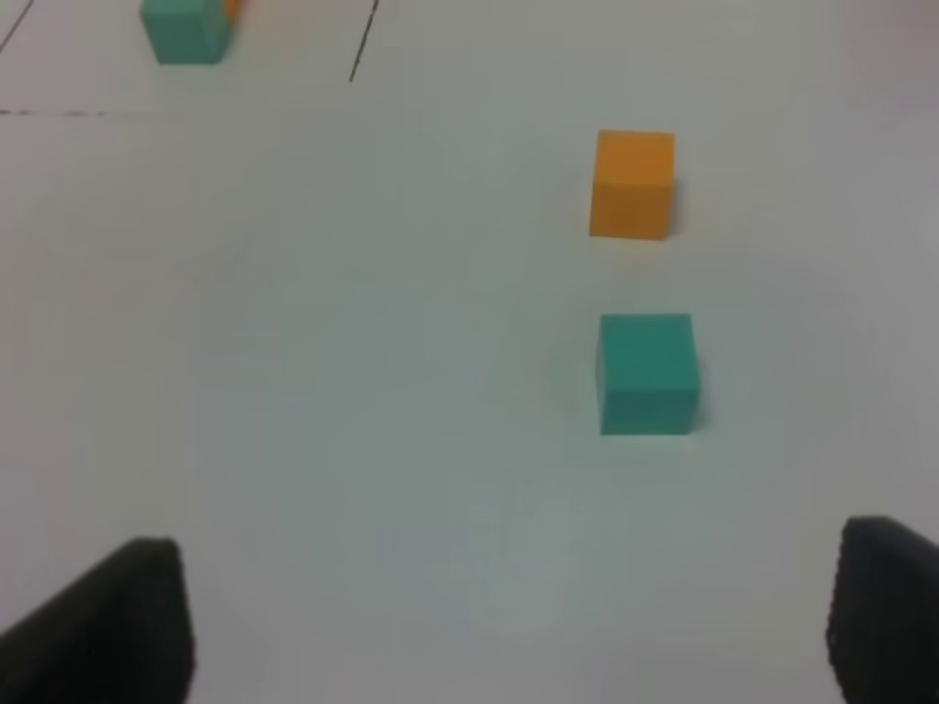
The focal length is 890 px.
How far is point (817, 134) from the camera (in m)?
0.532
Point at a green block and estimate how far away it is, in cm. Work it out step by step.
Location: (187, 30)
Edge pixels: (147, 32), (229, 32)
Size in the image = 229 - 147 = 82 px
Physical size ≈ 5.2 cm
Distance from the camera = focal length * physical size / size in the image = 890 * 5.2 / 82 = 56.4 cm
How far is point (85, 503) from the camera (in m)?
0.382
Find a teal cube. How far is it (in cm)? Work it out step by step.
Location: (647, 360)
Edge pixels: (648, 316), (648, 434)
Size in the image = 434 - 316 = 118 px
Physical size ≈ 5.3 cm
Distance from the camera = focal length * physical size / size in the image = 890 * 5.3 / 118 = 40.0 cm
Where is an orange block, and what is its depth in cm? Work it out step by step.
Location: (634, 175)
Edge pixels: (629, 238), (638, 132)
Size in the image = sqrt((638 - 629)^2 + (238 - 132)^2) = 106 px
Physical size ≈ 5.6 cm
Distance from the camera = focal length * physical size / size in the image = 890 * 5.6 / 106 = 47.0 cm
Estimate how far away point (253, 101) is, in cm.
55.1
